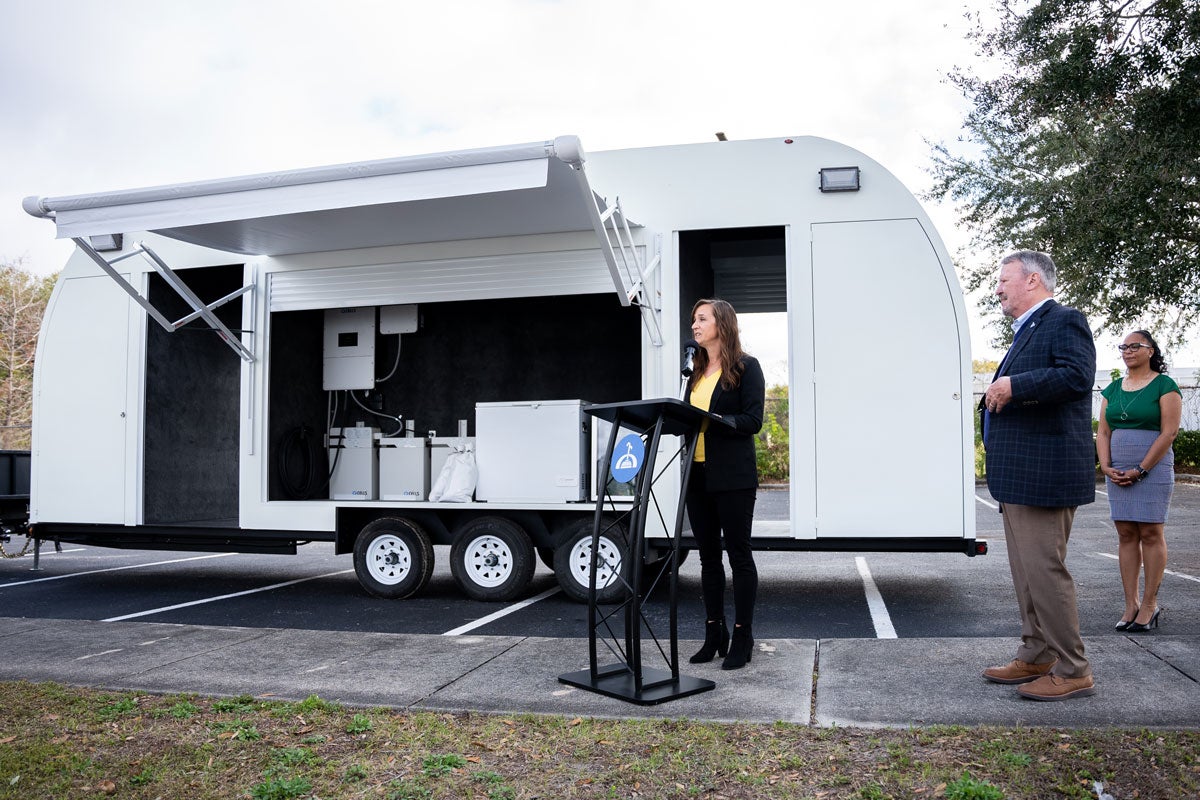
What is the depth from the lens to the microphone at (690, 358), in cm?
442.2
